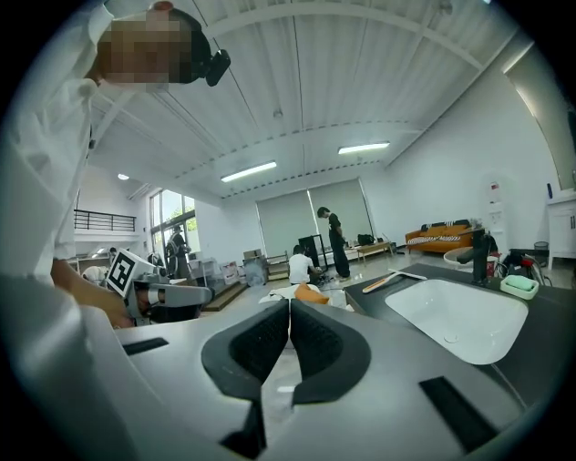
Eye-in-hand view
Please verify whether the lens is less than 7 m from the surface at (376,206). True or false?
True.

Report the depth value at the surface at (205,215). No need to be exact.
4.6 m.

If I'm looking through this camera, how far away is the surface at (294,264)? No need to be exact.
2.4 m.

